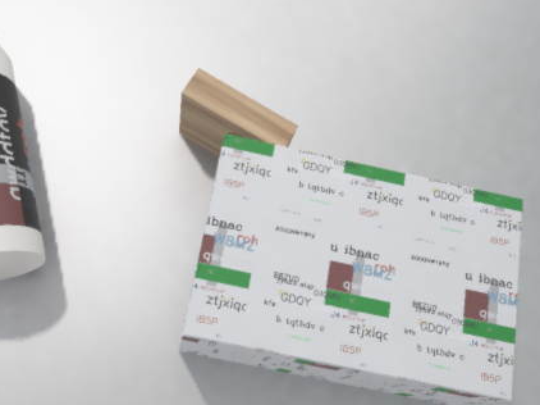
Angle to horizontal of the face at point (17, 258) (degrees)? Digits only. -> 90
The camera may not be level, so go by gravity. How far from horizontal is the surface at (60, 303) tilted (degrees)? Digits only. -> 0
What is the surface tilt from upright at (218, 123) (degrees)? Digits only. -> 0
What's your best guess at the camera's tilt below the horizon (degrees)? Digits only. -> 69
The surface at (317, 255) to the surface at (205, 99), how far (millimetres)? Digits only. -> 120
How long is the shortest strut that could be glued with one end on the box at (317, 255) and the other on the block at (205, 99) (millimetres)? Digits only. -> 5
